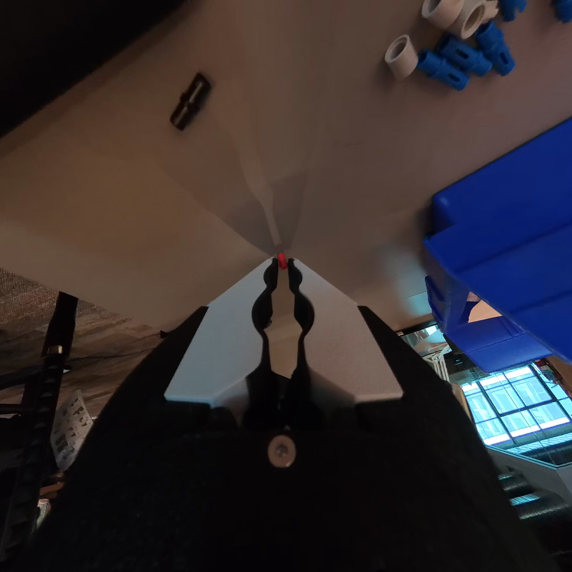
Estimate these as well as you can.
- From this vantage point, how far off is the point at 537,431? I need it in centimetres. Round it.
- 472cm.
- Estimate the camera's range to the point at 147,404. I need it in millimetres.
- Roughly 62mm.
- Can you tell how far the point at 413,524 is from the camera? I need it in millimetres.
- It's 40mm away.
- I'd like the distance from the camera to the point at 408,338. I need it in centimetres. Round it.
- 51cm from the camera.
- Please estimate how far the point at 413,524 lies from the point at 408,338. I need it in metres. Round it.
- Approximately 0.53m.
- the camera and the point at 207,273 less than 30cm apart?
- Yes
